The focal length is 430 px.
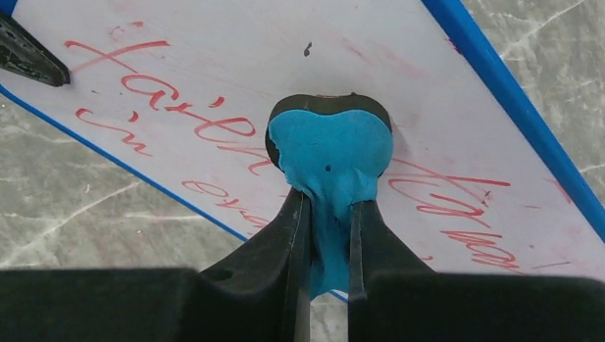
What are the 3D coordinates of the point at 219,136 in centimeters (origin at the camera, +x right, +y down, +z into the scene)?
(-3.4, -1.4, 18.1)

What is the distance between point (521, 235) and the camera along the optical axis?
16.5 centimetres

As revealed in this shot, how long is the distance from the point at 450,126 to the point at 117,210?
0.263 meters

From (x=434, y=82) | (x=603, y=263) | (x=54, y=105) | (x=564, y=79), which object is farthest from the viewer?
(x=564, y=79)

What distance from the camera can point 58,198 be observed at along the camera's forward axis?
316mm

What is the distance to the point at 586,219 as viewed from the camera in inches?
5.76

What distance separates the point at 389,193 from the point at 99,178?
0.228 metres

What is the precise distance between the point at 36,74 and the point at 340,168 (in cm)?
13.1

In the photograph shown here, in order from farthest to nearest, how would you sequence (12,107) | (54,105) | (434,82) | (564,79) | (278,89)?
(564,79) > (12,107) > (54,105) > (278,89) > (434,82)

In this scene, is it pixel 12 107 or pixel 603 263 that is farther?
pixel 12 107

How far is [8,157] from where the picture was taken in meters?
0.309

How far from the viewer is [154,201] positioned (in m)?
0.321

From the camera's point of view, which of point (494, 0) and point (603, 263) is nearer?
point (603, 263)

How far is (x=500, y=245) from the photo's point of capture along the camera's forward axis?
6.89 inches

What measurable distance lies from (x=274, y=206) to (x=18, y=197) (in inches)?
8.06

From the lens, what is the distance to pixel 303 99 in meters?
0.125

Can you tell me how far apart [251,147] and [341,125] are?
6.6 centimetres

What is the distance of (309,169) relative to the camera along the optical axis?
12.6cm

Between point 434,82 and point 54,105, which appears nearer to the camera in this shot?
point 434,82

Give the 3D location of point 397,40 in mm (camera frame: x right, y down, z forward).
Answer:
(26, -35, 111)

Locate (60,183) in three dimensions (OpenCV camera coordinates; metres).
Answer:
(-0.165, 0.008, 0.314)

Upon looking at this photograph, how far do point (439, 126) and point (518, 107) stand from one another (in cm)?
2.5

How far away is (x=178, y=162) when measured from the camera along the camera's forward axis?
0.695ft
